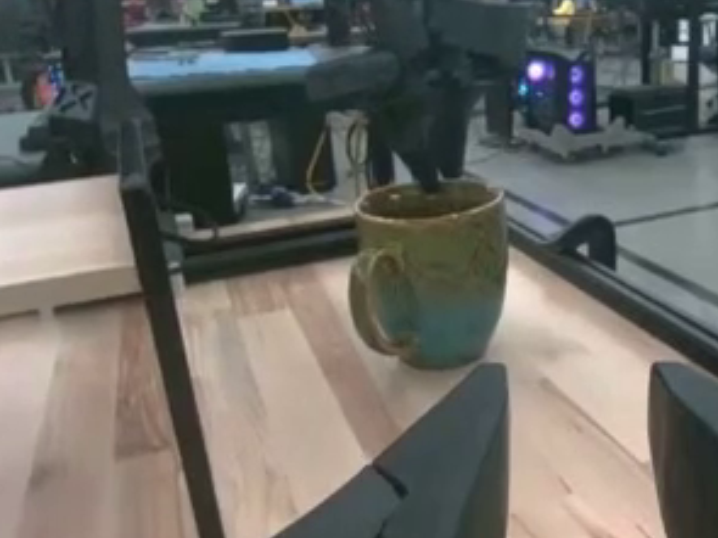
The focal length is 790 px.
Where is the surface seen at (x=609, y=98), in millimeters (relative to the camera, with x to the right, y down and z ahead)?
(1351, -919, 4072)

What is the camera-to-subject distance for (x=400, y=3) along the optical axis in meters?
0.500

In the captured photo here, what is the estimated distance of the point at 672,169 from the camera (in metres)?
3.665

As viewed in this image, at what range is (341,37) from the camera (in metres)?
1.506

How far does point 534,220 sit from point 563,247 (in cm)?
11.0

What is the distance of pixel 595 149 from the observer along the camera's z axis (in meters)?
4.084

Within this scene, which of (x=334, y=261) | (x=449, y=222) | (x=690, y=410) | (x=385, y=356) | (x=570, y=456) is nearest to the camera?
(x=690, y=410)

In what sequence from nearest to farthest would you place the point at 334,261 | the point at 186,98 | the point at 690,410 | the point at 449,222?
1. the point at 690,410
2. the point at 449,222
3. the point at 334,261
4. the point at 186,98

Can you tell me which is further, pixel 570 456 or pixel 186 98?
pixel 186 98

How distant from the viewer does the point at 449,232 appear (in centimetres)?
46.9

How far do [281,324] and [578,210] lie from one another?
282.3 centimetres

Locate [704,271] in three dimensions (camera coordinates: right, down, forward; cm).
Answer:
(115.7, 1.0, 249.0)

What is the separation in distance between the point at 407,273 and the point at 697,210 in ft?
9.549

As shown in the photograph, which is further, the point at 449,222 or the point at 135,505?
the point at 449,222

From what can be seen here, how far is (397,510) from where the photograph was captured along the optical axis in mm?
67

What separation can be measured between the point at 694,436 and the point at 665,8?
4.444m

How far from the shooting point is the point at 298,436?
462 millimetres

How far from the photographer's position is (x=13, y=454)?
1.600 feet

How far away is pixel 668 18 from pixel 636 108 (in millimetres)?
541

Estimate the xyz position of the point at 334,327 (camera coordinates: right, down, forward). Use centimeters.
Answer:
(-1.5, 4.3, 60.0)

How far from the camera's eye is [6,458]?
0.483 metres

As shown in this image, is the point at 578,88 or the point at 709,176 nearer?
the point at 709,176

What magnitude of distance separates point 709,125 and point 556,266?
13.136 ft
